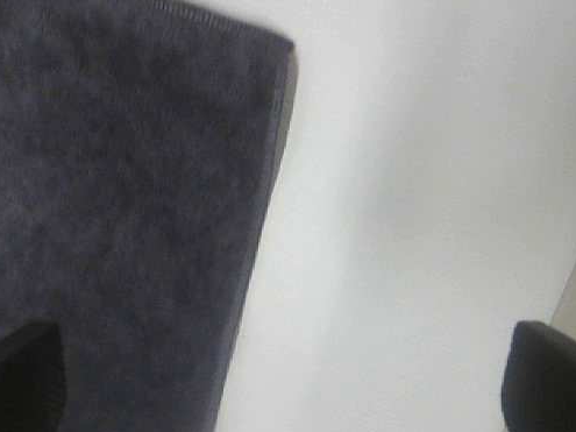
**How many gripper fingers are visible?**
two

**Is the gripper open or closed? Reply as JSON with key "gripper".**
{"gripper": "open"}

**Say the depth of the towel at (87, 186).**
The towel at (87, 186) lies at roughly 28.6 cm from the camera.

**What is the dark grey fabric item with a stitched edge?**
a cloth or towel

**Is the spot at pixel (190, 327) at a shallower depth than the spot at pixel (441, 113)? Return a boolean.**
false

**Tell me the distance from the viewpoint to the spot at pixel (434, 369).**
Relative to the camera, the spot at pixel (434, 369) sits at a depth of 28.0 cm.

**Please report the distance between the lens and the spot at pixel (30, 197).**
Seen from the camera, the spot at pixel (30, 197) lies at a depth of 29.2 cm.

